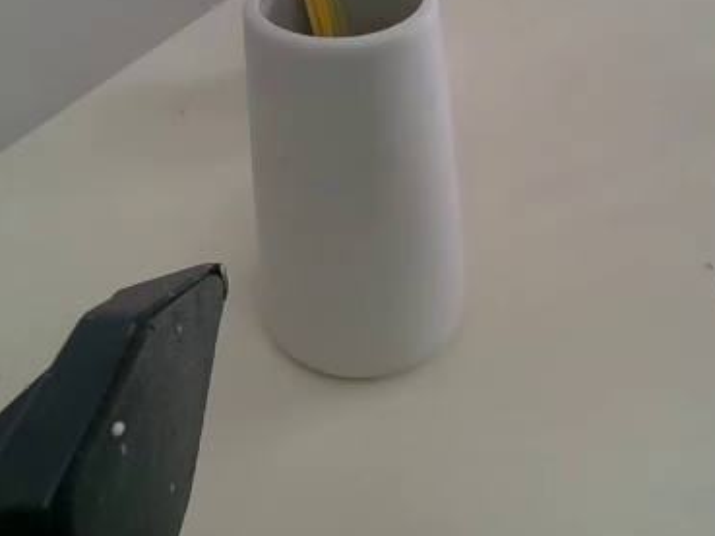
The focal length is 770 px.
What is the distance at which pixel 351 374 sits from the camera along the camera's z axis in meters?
0.284

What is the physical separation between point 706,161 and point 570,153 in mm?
66

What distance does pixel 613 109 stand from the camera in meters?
0.392

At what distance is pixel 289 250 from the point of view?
253 millimetres

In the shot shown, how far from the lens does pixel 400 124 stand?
22.0cm

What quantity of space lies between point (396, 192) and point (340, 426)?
0.303ft

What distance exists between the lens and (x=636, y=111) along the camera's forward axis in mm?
390

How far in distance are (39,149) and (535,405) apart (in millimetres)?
284

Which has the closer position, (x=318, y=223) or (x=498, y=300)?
(x=318, y=223)

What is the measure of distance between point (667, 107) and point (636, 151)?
0.044 meters

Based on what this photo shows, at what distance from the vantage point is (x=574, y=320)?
0.987 ft

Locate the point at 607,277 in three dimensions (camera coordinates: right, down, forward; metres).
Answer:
(0.105, 0.004, 0.314)

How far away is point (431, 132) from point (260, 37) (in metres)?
0.059

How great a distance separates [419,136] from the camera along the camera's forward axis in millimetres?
228

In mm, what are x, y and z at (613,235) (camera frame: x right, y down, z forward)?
(113, -14, 331)

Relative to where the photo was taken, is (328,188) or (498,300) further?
(498,300)

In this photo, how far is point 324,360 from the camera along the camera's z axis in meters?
0.281

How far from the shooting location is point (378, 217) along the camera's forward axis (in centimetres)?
23.8

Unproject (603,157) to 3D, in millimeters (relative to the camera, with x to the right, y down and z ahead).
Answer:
(121, -54, 367)

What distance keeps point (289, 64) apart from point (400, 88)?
3.1 centimetres
